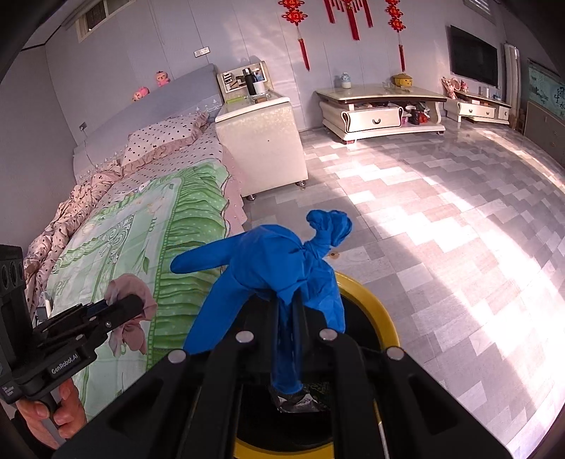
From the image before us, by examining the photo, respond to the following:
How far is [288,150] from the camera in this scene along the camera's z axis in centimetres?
122.3

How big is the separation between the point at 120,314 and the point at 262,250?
0.13 metres

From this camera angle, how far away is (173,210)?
562mm

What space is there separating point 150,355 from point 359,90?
2.38m

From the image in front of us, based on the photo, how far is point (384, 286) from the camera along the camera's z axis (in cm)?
80.5

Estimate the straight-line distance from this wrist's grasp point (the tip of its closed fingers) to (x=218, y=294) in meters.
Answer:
0.04

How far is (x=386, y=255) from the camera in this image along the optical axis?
2.974 ft

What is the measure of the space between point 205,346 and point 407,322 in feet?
2.60

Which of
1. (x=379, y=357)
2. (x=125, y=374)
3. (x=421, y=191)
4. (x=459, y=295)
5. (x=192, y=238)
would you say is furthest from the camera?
(x=421, y=191)

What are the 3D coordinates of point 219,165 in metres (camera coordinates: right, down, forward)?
(-0.279, -0.338, 0.901)

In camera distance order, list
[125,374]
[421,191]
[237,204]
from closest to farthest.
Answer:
[125,374], [237,204], [421,191]

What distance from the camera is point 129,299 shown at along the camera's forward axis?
0.14m

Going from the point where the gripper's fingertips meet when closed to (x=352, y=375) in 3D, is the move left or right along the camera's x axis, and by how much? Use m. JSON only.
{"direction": "right", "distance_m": 0.020}

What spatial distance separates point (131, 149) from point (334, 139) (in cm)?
185.6

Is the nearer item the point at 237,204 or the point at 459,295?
the point at 459,295

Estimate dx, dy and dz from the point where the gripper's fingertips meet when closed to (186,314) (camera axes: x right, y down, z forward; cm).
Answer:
(-16.9, 9.4, 21.2)

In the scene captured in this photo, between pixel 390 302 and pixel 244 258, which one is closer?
pixel 244 258

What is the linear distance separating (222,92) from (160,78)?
0.76 meters

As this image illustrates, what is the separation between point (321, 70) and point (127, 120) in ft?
6.83

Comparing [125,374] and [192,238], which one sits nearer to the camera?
[125,374]

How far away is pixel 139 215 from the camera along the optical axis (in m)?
0.64

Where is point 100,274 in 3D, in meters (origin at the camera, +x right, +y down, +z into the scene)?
(-0.568, 0.106, 0.494)

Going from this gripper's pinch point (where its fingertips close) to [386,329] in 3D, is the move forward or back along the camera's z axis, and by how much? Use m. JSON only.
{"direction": "forward", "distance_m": 0.082}

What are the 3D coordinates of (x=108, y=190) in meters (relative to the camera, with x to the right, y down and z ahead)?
(-1.436, -0.417, 1.337)

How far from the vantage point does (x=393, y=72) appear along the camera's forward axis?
1.75 metres

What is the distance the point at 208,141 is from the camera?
116.5cm

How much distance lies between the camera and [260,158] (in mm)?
1233
